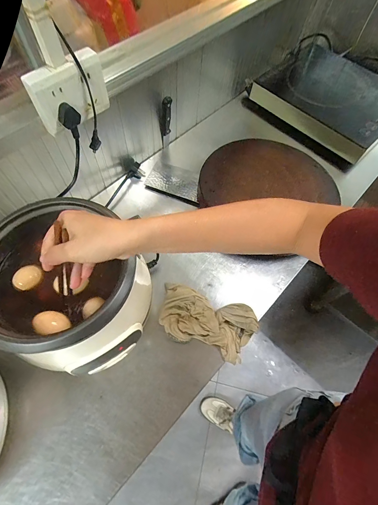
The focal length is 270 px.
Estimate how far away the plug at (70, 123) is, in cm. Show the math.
Edges: (62, 102), (76, 139)
Actual size: about 6.4 cm
Size in the image = sqrt((76 - 62)^2 + (139 - 102)^2) = 40 px
Depth = focal length * actual size / size in the image = 270 * 6.4 / 40 = 43.2 cm
